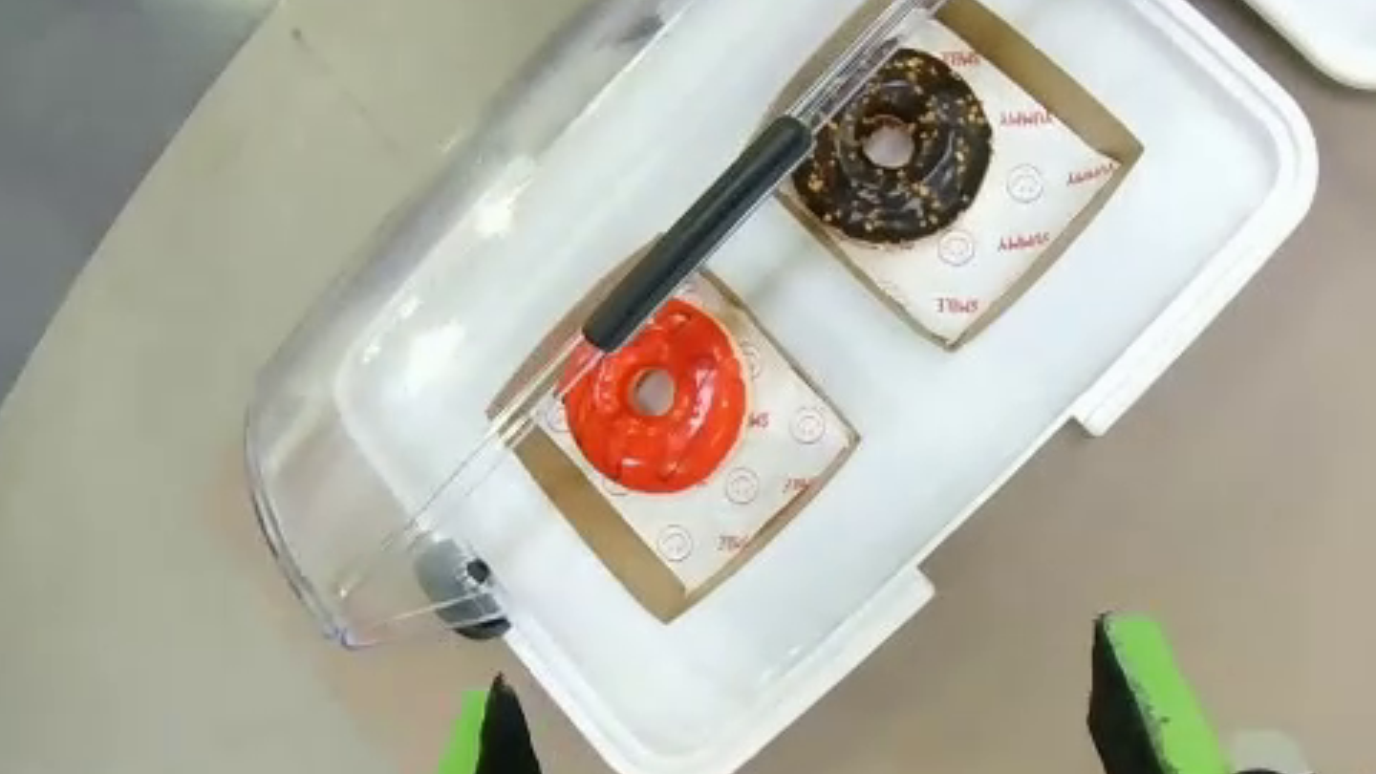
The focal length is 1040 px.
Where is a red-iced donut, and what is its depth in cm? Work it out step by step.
Position in the image: (660, 448)
Edge pixels: (579, 446), (742, 361)
Size in pixels = sqrt((742 - 579)^2 + (446 - 361)^2) = 184 px
Real size ≈ 8.5 cm
Distance = focal length * real size / size in pixels = 1040 * 8.5 / 184 = 48.0 cm
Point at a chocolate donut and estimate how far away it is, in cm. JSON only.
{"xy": [890, 204], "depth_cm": 47.4}
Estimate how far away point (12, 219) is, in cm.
158.4
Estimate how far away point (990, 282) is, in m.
0.470
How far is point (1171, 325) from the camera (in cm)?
44.7
